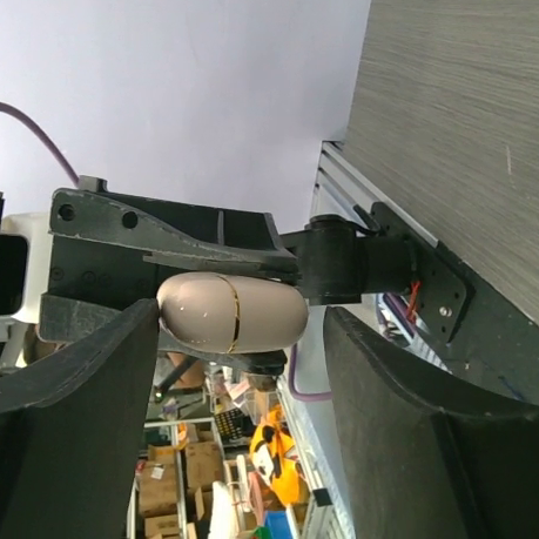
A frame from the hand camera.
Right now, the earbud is 1.5 centimeters from the gripper tips.
